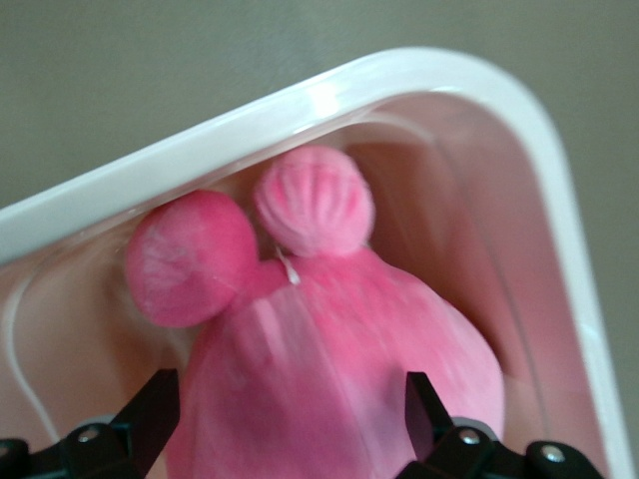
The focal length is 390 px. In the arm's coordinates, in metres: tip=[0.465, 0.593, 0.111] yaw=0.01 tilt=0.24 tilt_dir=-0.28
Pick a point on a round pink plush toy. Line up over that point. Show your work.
Round pink plush toy: pixel (294, 381)
Spot straight below the gripper: (296, 381)
Error right in the picture ≈ -0.003 m
Error up in the picture ≈ 0.007 m
Picture right, in the arm's axes = (cos(yaw), sin(yaw)) = (cos(0.01), sin(0.01)) = (1.000, 0.010)
Picture up, in the arm's axes = (-sin(yaw), cos(yaw)) = (-0.010, 1.000)
Move = error right × picture right + error up × picture up = -0.003 × (1.000, 0.010) + 0.007 × (-0.010, 1.000) = (-0.003, 0.007) m
Goal = tip + move = (0.465, 0.593) + (-0.003, 0.007) = (0.462, 0.600) m
Distance to move = √((-0.003)² + 0.007²) = 0.008 m
Lined up to begin with (within 0.02 m)? 0.008 < 0.02, so yes
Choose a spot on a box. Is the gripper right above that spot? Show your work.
Box: pixel (455, 149)
Spot straight below the gripper: (296, 381)
Error right in the picture ≈ 0.075 m
Error up in the picture ≈ 0.097 m
Picture right, in the arm's axes = (cos(yaw), sin(yaw)) = (cos(0.01), sin(0.01)) = (1.000, 0.010)
Picture up, in the arm's axes = (-sin(yaw), cos(yaw)) = (-0.010, 1.000)
Move = error right × picture right + error up × picture up = 0.075 × (1.000, 0.010) + 0.097 × (-0.010, 1.000) = (0.074, 0.098) m
Goal = tip + move = (0.465, 0.593) + (0.074, 0.098) = (0.539, 0.691) m
Distance to move = √(0.074² + 0.098²) = 0.123 m
Lined up (within 0.02 m)? 0.123 ≥ 0.02, so no
